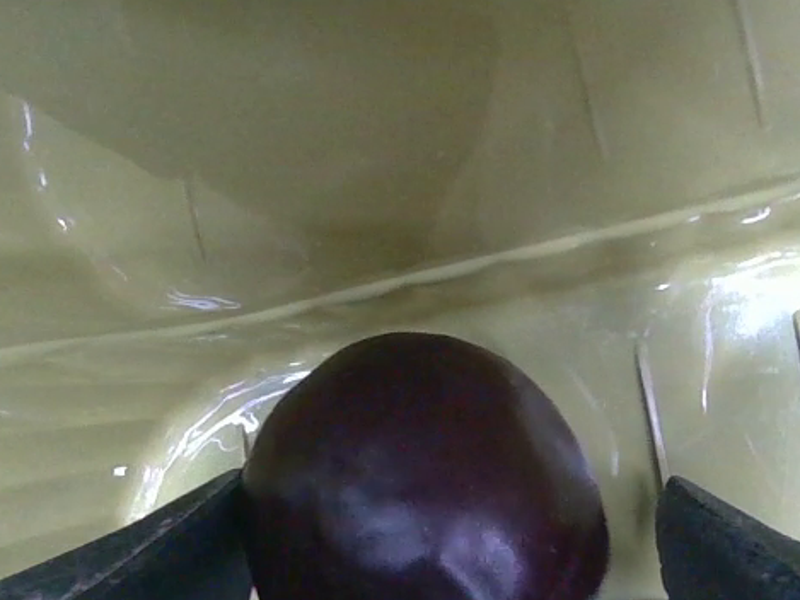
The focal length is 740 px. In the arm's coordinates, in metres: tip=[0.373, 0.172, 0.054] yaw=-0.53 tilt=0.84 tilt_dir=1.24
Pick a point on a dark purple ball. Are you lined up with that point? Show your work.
Dark purple ball: at (405, 483)
Where the gripper would land if it went straight down: (456, 497)
Error right in the image ≈ 0.002 m
Error up in the image ≈ 0.009 m
Image right, in the arm's axes = (cos(yaw), sin(yaw)) = (cos(-0.53), sin(-0.53)) = (0.863, -0.506)
Image up, in the arm's axes = (-sin(yaw), cos(yaw)) = (0.506, 0.863)
Move = error right × image right + error up × image up = 0.002 × (0.863, -0.506) + 0.009 × (0.506, 0.863) = (0.006, 0.007) m
New position = tip + move = (0.373, 0.172) + (0.006, 0.007) = (0.379, 0.179) m
Distance to move = √(0.006² + 0.007²) = 0.009 m
Lined up (within 0.02 m)? 0.009 < 0.02, so yes
